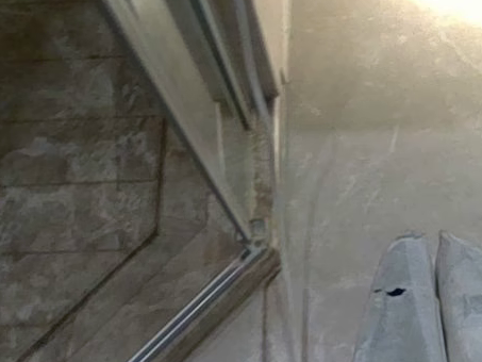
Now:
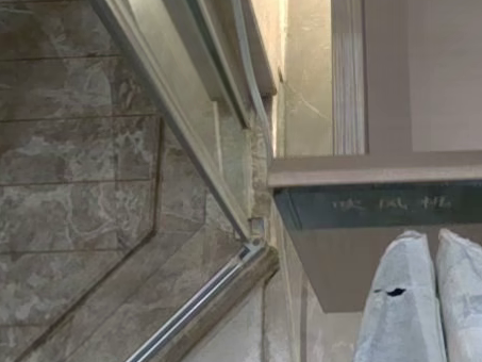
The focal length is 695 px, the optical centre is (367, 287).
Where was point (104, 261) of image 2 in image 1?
[106, 262]
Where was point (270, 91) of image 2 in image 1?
[273, 92]
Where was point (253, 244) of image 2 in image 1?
[255, 245]
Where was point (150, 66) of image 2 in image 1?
[153, 67]
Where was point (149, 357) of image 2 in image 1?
[150, 358]
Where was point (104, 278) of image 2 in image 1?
[106, 279]
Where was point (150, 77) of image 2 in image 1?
[153, 78]
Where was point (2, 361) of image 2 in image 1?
out of view
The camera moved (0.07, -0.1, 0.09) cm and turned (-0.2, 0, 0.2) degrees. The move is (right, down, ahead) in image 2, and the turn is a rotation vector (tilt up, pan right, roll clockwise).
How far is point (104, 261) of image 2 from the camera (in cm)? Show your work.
In image 1: (106, 262)
Lens distortion: small
Without the rotation = (106, 262) rotated by (0.2, 0, -0.2) degrees = (106, 260)
Disparity in x = 106 - 104 = 2 px, too small to triangulate
Depth by eye ≈ 66.4 cm
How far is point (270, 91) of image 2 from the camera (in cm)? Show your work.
In image 1: (273, 92)
Lens distortion: small
Without the rotation = (273, 92) rotated by (0.2, 0, -0.2) degrees = (272, 90)
Disparity in x = 272 - 270 = 2 px, too small to triangulate
Depth by eye ≈ 67.7 cm
